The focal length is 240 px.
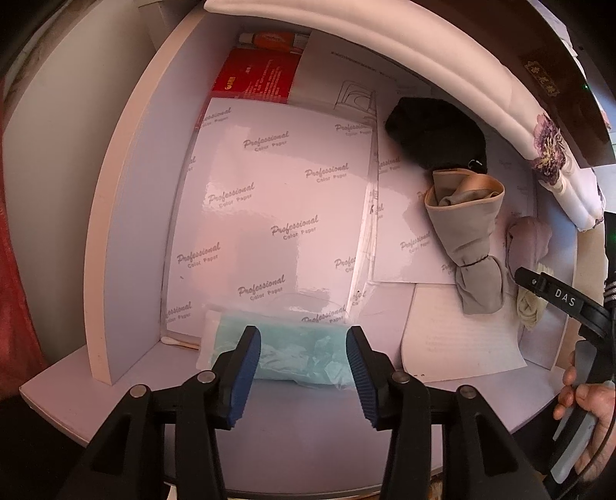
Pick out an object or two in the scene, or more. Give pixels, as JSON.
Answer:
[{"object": "teal packet", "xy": [292, 352]}]

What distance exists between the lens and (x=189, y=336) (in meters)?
0.162

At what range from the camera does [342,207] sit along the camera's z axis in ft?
0.587

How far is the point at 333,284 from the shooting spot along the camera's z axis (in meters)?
0.182

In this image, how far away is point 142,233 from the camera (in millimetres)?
116

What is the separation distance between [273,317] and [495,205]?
0.636 feet

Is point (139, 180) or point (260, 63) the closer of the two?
point (139, 180)

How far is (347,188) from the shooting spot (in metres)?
0.178

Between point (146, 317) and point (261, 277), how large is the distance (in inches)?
3.52

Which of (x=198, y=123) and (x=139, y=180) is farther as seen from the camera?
(x=198, y=123)

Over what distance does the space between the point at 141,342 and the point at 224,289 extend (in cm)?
7.4

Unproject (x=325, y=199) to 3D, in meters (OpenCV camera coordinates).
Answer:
(0.016, -0.049, 0.176)

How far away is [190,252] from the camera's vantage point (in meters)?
0.159

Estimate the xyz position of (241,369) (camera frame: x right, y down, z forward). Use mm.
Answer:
(-24, 40, 82)

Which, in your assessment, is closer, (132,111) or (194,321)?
(132,111)

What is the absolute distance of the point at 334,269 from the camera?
0.181 m

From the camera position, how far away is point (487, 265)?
0.172m

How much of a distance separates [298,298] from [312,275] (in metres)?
0.020
